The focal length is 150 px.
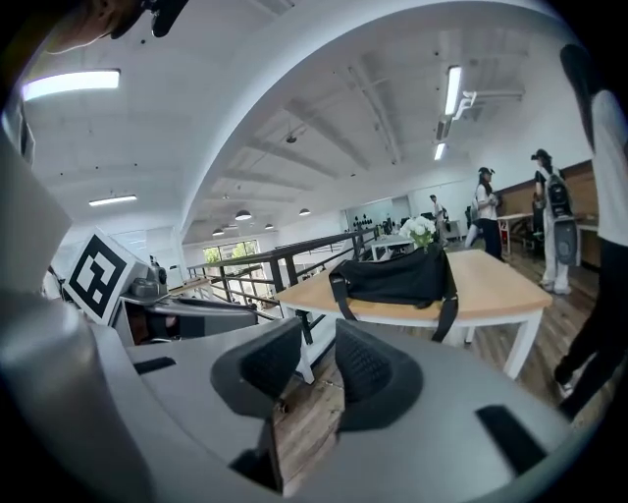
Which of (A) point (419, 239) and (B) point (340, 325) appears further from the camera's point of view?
(A) point (419, 239)

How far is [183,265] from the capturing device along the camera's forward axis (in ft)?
11.817

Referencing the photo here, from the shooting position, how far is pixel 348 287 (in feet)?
1.926

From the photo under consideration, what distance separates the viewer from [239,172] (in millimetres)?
3807

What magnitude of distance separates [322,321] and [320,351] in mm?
371

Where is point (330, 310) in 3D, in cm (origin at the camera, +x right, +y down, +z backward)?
(6.0, 26.2, -58.4)

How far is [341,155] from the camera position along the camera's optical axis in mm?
4330

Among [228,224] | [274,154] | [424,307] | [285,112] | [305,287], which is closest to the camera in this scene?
[424,307]

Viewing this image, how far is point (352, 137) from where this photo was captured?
337.4 cm

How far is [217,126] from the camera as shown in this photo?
3.863 feet

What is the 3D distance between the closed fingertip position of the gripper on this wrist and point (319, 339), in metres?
1.383

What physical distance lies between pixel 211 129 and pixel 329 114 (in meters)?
2.399

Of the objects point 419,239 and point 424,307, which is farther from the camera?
point 419,239

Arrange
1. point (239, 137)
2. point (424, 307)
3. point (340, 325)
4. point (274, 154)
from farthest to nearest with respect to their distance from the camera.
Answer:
1. point (274, 154)
2. point (239, 137)
3. point (424, 307)
4. point (340, 325)

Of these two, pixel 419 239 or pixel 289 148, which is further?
pixel 289 148

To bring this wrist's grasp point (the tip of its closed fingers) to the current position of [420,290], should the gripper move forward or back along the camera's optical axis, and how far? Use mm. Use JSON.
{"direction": "forward", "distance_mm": 285}

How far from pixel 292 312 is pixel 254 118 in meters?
1.513

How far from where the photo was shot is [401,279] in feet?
1.484

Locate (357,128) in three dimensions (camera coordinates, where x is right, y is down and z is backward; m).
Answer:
(1.038, -2.956, -3.000)

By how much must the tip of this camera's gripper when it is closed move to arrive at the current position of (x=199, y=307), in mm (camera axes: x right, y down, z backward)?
(-109, 6, -14)

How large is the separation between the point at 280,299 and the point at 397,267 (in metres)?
0.628

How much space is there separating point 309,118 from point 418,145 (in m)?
3.692

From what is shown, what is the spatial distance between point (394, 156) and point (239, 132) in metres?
5.173

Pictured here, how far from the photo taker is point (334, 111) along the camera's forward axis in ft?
7.871

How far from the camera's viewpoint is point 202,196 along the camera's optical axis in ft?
6.768

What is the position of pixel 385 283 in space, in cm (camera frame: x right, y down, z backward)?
(25.0, 12.9, -49.6)

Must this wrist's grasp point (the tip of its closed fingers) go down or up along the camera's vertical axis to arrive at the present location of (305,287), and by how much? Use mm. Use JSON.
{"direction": "down", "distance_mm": 189}
